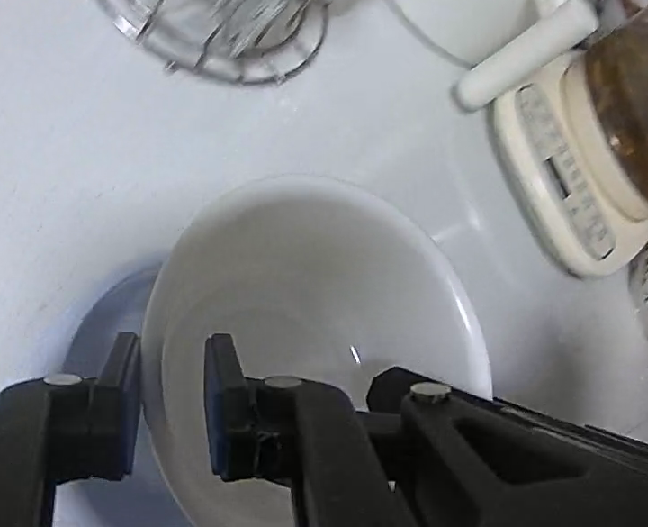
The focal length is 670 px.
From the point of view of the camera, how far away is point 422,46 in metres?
0.488

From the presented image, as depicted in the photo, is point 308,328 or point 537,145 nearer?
point 308,328

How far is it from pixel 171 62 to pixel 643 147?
35.3 cm

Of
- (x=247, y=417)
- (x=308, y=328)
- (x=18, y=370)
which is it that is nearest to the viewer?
(x=247, y=417)

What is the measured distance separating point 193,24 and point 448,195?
0.203m

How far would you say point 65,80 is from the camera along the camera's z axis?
0.305 meters

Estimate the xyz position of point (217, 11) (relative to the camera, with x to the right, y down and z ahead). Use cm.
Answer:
(-5.0, -12.4, 31.4)

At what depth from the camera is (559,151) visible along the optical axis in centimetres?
48.6

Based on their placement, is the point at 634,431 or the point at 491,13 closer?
the point at 491,13

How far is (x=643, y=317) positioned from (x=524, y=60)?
265 millimetres

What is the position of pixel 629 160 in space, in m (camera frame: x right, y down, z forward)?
(0.240, -0.071, 0.481)

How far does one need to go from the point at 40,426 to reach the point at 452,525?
5.7 cm

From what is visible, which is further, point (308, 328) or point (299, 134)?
point (299, 134)

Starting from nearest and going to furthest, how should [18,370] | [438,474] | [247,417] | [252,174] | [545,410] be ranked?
[438,474]
[247,417]
[18,370]
[252,174]
[545,410]

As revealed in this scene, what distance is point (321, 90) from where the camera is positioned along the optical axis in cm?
40.7

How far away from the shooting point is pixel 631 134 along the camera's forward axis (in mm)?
472

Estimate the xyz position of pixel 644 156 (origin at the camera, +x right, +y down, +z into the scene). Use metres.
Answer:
(0.251, -0.074, 0.473)

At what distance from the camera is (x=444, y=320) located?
209 mm

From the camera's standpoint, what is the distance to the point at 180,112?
34.0 cm

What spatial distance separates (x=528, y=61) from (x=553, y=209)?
10.5cm

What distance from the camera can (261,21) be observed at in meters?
0.320

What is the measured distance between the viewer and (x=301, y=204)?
192 millimetres

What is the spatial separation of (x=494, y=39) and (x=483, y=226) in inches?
5.35
